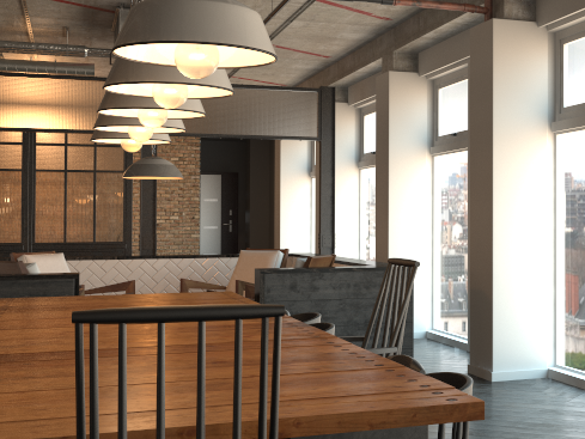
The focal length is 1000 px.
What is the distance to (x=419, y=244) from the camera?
9.98 meters

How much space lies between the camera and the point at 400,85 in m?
9.94

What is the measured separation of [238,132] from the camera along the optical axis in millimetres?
11663

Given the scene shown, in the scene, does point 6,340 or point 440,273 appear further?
point 440,273

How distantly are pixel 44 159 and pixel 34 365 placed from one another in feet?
31.6

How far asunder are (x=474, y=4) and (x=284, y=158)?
25.6 feet

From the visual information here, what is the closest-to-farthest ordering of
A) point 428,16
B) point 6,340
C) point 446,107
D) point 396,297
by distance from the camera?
1. point 6,340
2. point 396,297
3. point 428,16
4. point 446,107

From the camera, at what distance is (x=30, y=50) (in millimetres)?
10674

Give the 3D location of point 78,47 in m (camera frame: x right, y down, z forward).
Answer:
(-2.06, -1.73, 10.62)

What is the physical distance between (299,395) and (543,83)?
5.48 metres

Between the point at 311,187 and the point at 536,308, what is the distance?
8.50 m

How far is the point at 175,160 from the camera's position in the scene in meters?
16.3

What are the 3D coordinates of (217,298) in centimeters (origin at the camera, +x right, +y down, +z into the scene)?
(-35, 40, 525)

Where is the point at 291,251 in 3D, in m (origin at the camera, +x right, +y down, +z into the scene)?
(0.04, 0.48, 15.42)

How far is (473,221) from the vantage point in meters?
7.55

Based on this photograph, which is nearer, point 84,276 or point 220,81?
point 220,81

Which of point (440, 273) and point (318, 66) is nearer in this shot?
point (440, 273)

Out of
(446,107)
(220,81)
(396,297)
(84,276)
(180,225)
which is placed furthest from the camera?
(180,225)

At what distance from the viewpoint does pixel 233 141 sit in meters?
19.1

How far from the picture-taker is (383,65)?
10288mm

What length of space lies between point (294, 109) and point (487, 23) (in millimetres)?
4732

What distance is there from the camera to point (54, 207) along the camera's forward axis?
1232 centimetres

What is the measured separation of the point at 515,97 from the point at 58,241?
674cm
